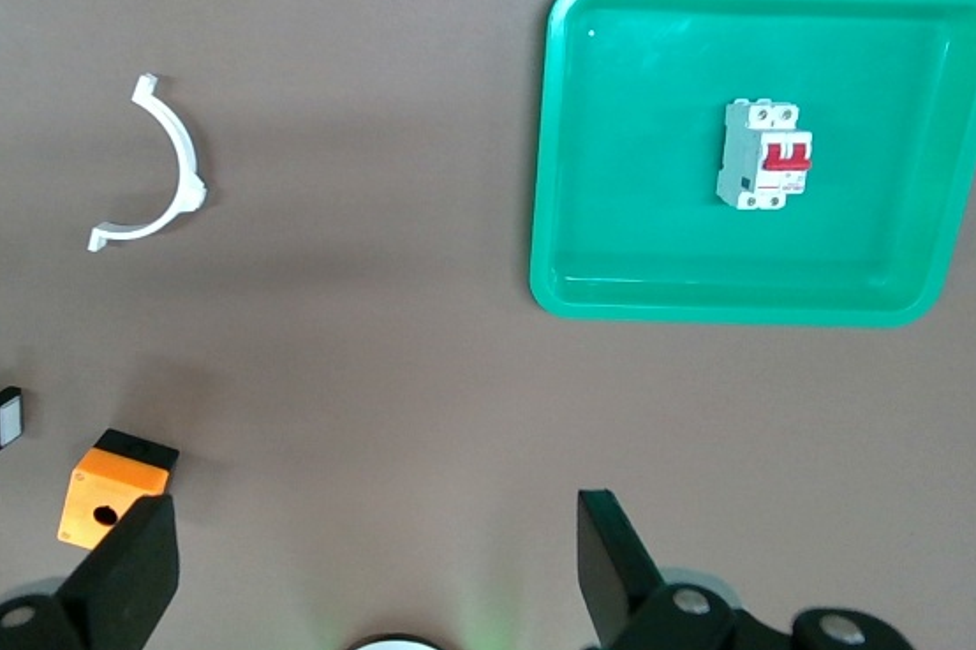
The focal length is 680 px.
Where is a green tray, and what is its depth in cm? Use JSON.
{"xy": [650, 51], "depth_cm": 51.8}
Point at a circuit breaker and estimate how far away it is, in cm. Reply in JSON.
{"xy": [767, 152], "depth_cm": 47.3}
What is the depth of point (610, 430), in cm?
61.9
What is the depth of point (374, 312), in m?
0.589
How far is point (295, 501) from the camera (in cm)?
65.0
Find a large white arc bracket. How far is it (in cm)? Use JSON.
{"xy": [189, 199], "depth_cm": 54.4}
